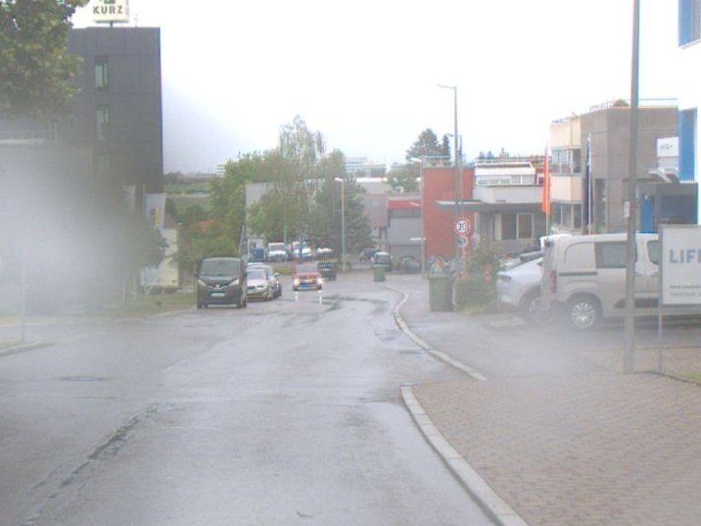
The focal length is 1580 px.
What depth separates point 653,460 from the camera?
12.2 m

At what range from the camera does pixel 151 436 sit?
14515 mm

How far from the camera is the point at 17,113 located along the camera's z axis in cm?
2185

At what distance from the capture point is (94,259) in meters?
47.3

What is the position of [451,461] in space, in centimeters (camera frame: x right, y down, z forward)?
(82, 154, 1287)

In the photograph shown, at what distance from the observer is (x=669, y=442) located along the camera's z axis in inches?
516

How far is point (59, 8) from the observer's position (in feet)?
71.4

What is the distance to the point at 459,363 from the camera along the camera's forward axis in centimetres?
2480

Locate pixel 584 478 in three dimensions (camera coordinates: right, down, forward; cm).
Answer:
(165, 146, 1129)

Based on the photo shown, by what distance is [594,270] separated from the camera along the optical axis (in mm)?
30854

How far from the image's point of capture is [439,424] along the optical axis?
15.6m
